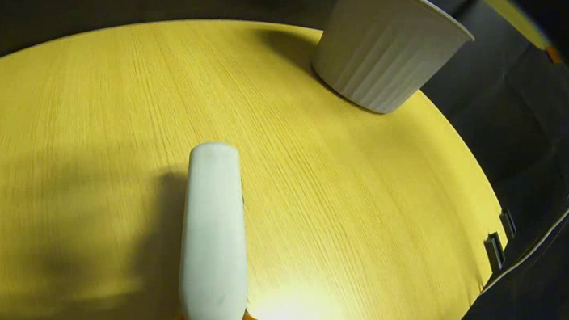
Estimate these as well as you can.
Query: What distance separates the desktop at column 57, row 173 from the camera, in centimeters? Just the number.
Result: 14.8
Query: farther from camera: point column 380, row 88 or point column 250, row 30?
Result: point column 250, row 30
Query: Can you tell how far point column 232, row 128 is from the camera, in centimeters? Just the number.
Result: 24.4
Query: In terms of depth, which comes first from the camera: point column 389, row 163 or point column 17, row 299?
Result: point column 17, row 299
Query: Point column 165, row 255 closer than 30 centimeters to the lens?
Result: Yes
